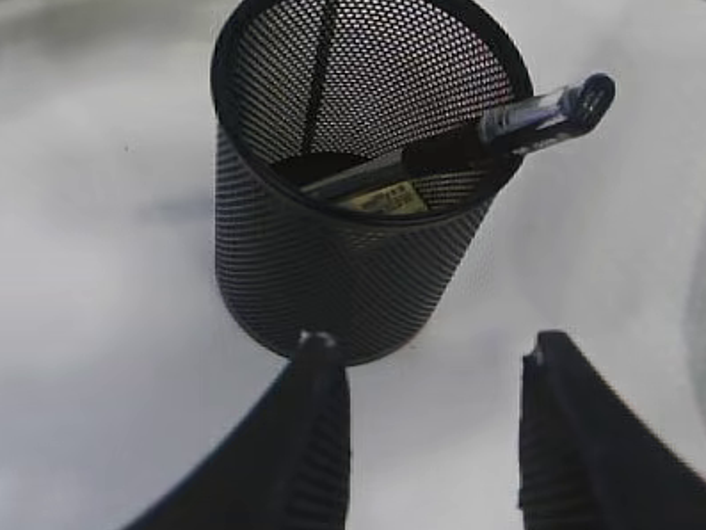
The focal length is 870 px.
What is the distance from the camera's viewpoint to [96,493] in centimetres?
26.8

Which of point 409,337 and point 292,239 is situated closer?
point 292,239

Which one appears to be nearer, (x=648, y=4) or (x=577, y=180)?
(x=577, y=180)

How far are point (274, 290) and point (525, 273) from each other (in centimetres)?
10.8

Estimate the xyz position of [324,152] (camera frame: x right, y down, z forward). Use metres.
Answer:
(-0.010, -0.041, 0.317)

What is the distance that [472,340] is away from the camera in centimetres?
30.3

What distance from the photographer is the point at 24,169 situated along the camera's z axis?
0.311 m

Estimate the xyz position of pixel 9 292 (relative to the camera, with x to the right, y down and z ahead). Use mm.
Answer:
(-107, 8, 291)

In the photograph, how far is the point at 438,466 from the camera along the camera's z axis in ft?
0.929

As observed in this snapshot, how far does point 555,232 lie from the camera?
32.7cm

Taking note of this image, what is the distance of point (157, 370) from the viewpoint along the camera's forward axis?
28.5 cm

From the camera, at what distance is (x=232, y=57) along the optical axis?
22.0 cm

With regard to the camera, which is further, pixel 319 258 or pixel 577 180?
pixel 577 180

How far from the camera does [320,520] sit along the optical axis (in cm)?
9.8

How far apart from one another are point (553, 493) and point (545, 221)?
24.2 cm

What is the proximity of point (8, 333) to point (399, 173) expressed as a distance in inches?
5.20
